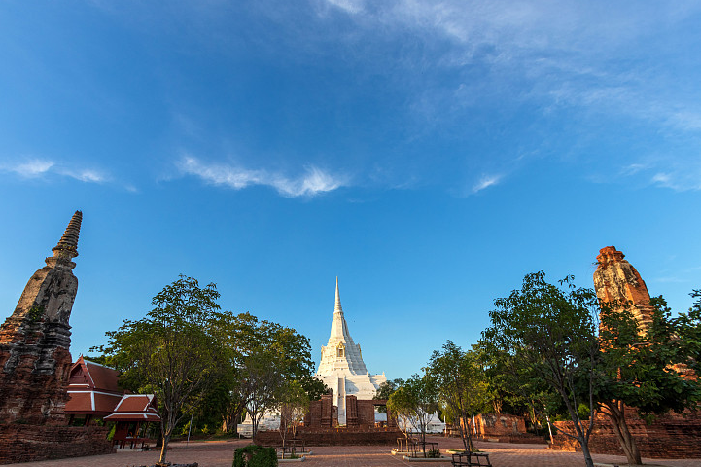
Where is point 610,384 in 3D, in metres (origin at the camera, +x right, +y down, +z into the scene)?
(10.43, 6.11, 16.24)

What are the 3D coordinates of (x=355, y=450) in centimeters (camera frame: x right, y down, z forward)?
(32, 1582, 2876)

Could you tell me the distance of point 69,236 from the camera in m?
27.4

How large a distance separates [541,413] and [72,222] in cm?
3083

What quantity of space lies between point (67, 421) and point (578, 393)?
2886 centimetres

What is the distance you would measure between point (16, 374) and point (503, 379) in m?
26.0

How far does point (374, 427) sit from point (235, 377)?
24.7 metres

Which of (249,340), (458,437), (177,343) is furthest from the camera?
(458,437)

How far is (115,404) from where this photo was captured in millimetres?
31377

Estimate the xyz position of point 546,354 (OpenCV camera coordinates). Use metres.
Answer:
(4.99, 3.10, 10.25)

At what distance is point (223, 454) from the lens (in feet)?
81.6

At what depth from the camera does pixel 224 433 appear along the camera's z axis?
46.5 meters

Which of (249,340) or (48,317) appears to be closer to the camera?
(48,317)

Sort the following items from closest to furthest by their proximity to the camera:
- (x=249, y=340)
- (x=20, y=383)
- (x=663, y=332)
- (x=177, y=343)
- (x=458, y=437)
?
1. (x=177, y=343)
2. (x=663, y=332)
3. (x=20, y=383)
4. (x=249, y=340)
5. (x=458, y=437)

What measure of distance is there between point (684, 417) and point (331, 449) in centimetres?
2281

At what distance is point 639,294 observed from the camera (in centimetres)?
2393

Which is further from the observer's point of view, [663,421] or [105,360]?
[105,360]

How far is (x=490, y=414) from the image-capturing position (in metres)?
41.0

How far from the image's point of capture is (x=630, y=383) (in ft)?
54.0

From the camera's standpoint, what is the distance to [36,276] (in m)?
25.1

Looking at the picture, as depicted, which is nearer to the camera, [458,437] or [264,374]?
[264,374]

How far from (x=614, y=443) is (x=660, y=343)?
7.44m

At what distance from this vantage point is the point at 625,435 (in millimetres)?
17130
